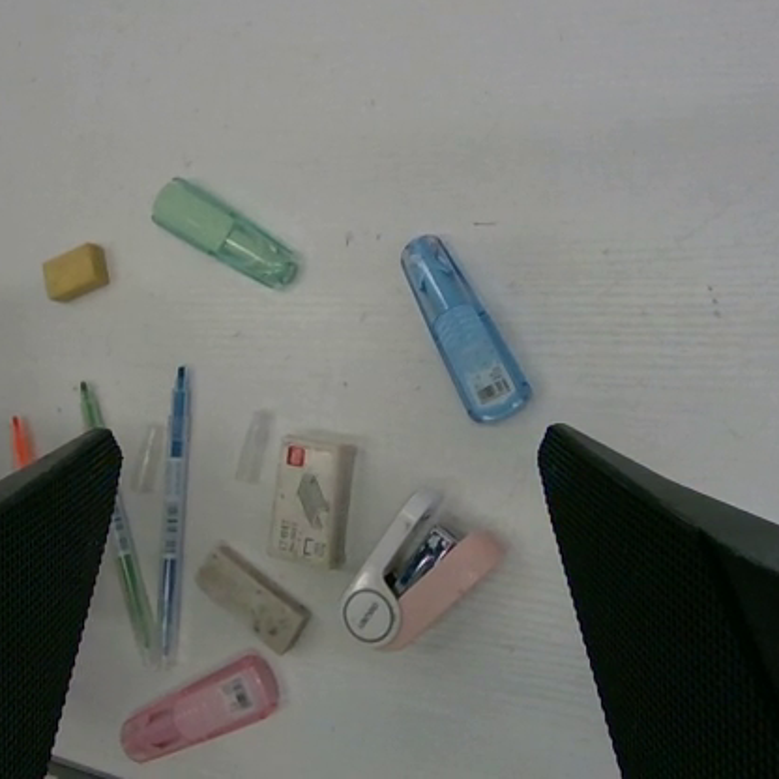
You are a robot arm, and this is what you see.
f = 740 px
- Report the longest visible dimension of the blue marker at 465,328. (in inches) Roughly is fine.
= 3
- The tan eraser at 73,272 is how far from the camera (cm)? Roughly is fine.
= 39
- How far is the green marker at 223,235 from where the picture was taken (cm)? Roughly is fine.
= 35
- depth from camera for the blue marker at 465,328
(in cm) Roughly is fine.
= 30
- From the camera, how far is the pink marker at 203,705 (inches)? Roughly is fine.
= 13
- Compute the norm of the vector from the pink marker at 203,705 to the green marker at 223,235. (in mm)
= 217
